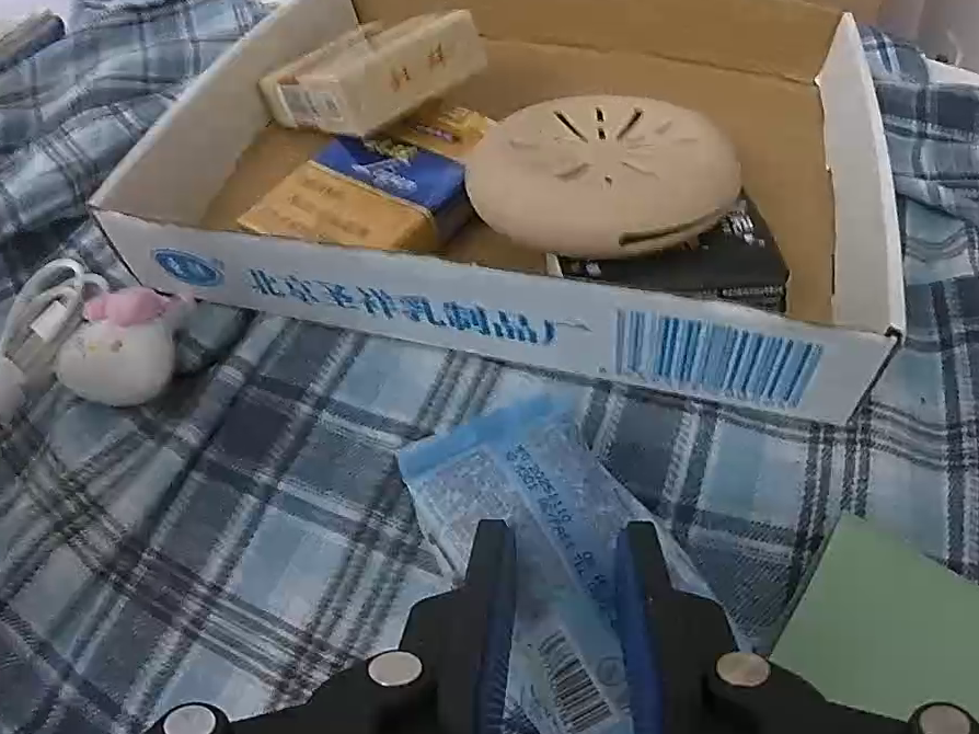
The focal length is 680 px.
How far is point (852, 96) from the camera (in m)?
0.211
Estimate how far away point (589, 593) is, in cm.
12.2
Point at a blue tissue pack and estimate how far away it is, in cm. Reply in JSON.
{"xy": [517, 465], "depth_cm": 14.2}
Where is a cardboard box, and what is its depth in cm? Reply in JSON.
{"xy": [779, 73], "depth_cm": 26.7}
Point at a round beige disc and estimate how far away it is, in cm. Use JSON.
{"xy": [590, 178], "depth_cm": 17.8}
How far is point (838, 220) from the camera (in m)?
0.207
